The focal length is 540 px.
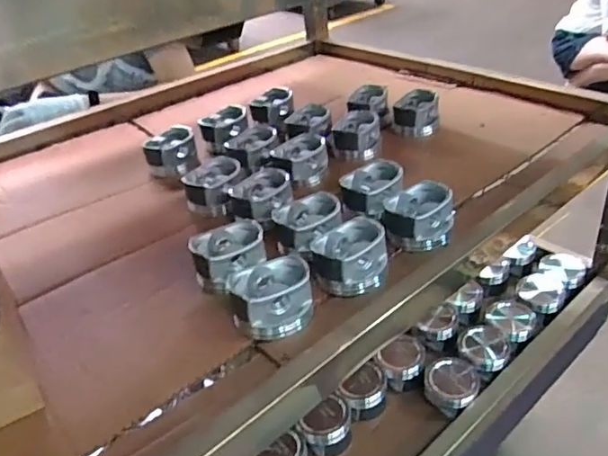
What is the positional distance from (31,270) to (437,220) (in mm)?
515

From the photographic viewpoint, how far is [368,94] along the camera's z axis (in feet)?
2.843

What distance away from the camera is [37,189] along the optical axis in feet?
2.770

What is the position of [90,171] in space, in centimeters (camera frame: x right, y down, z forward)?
(-34.1, -9.1, 89.4)

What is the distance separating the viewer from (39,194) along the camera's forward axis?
83.4 centimetres

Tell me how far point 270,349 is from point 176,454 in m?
0.125

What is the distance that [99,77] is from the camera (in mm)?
1254

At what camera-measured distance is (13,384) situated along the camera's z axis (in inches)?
17.79

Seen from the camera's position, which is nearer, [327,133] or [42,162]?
[327,133]

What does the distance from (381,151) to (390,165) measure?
0.520 ft

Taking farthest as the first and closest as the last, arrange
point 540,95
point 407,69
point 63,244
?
1. point 407,69
2. point 540,95
3. point 63,244

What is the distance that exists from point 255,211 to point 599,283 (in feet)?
2.015

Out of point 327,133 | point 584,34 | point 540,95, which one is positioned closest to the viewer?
point 327,133

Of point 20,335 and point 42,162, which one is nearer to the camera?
point 20,335

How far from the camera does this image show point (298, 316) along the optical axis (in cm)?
50.7

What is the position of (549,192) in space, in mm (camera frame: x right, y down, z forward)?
(279, -40, 595)

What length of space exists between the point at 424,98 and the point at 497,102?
13.0 centimetres

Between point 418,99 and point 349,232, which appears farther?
point 418,99

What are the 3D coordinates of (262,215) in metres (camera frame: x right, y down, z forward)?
(-0.049, -0.015, 0.652)

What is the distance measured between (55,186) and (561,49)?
7.912 feet

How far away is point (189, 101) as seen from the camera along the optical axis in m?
1.059

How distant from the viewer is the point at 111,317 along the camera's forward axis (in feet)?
1.839

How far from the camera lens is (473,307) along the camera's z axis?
34.65 inches
